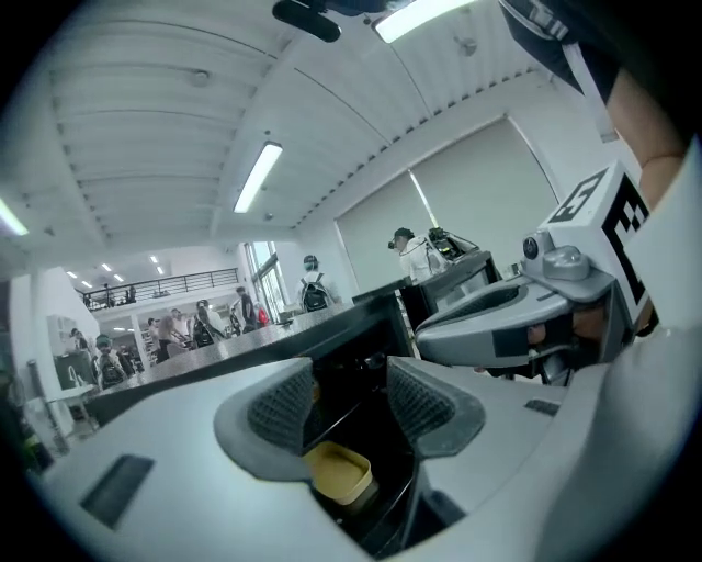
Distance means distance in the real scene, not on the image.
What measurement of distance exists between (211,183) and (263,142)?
3.520 ft

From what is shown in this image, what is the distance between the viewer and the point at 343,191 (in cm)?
326.4

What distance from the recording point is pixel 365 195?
2992 millimetres

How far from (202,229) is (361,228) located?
3234 mm

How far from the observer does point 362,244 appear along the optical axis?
3373 mm

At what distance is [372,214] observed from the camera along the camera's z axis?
10.238 ft

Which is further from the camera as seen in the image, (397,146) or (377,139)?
(397,146)

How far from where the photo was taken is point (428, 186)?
241.7 centimetres

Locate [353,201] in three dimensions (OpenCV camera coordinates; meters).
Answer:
(0.071, -1.522, 3.166)

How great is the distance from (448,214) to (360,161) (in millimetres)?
1684

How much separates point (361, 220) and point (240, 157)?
2361 millimetres

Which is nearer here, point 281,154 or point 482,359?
point 482,359

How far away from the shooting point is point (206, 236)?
2.622 m

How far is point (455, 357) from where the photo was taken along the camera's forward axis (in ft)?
0.285

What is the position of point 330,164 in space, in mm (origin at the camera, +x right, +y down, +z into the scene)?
(-312, -1803, 2337)

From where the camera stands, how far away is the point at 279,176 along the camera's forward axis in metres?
2.256

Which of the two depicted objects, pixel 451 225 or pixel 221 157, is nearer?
pixel 221 157

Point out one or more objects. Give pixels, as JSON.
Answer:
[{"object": "container", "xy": [340, 471]}]
